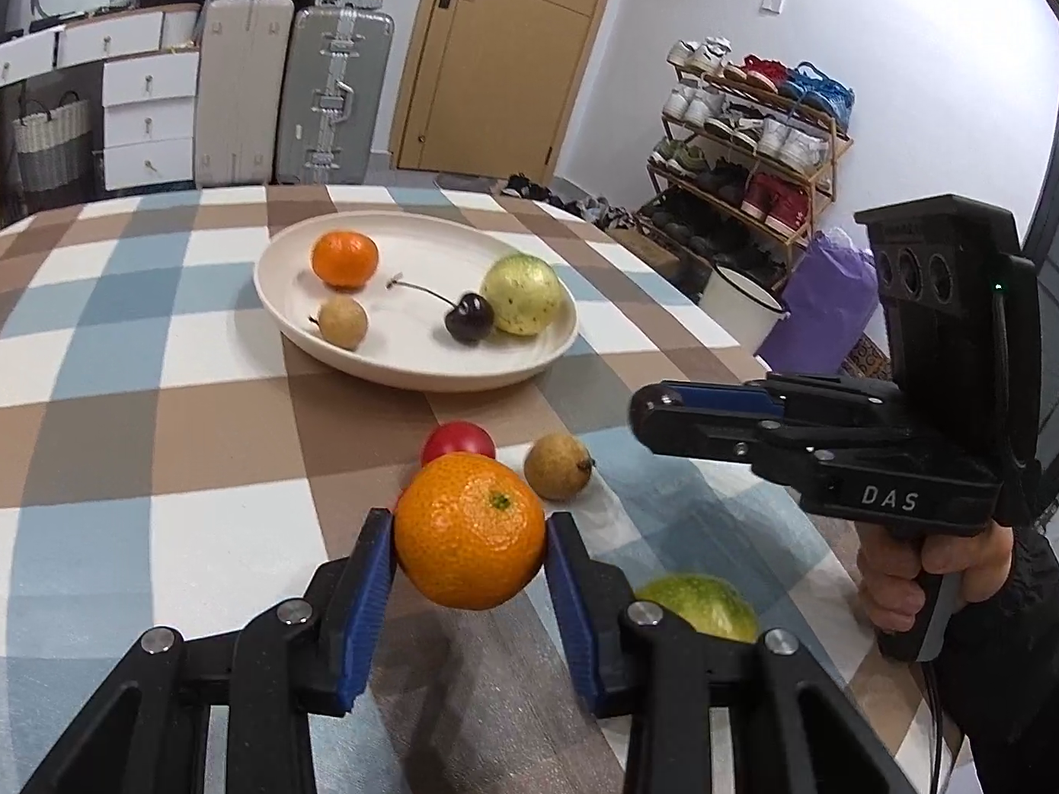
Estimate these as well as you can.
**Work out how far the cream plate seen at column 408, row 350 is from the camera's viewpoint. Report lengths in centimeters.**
25.6

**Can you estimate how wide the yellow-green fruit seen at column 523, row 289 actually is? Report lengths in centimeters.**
4.2

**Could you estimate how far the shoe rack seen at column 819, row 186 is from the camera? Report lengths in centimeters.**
103.6

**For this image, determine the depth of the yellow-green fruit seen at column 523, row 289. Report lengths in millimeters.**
257

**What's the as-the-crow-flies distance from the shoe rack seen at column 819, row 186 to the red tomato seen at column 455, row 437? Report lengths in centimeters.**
154.5

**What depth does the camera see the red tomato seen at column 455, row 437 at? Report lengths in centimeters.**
17.9

